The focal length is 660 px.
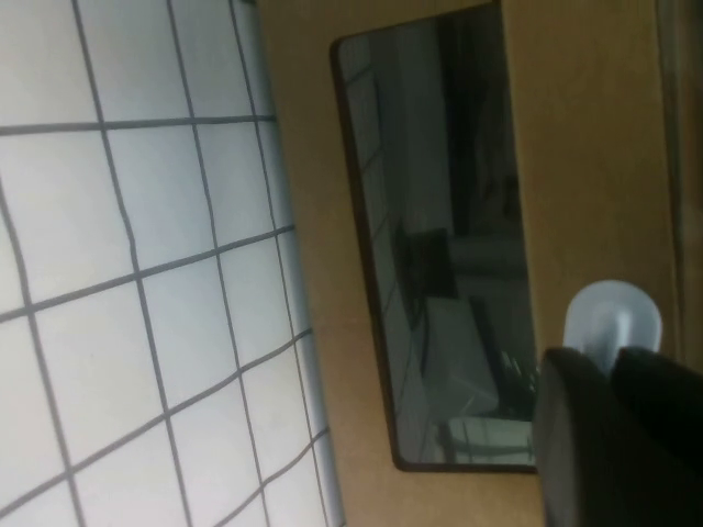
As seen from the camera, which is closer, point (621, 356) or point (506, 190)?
point (621, 356)

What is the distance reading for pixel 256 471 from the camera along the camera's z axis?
260 mm

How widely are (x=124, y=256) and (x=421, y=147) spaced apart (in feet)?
0.39

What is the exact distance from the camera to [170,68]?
236 mm

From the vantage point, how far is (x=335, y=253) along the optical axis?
28.0 cm

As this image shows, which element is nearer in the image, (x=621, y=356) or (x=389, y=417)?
(x=621, y=356)

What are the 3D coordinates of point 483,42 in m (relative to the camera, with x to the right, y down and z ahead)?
(0.051, -0.083, 0.240)

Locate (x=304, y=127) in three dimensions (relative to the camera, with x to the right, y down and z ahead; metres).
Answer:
(-0.016, -0.059, 0.273)

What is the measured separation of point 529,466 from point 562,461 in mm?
177

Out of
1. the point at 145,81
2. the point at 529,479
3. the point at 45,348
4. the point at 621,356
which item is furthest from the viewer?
the point at 529,479

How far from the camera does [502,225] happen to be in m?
0.25

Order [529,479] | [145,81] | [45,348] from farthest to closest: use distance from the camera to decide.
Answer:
[529,479]
[145,81]
[45,348]

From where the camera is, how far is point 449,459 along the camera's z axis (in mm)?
279

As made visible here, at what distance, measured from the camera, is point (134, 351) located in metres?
0.21

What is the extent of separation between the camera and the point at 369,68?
10.24 inches

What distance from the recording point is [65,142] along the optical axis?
0.641ft

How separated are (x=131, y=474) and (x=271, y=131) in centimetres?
15.2

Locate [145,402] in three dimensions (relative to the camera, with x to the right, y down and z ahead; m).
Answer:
(-0.063, 0.042, 0.214)

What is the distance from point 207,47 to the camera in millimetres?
254

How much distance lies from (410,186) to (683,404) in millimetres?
179

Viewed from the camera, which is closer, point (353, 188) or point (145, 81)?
point (145, 81)

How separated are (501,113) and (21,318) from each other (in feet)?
0.57

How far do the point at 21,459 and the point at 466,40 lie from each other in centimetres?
19.8
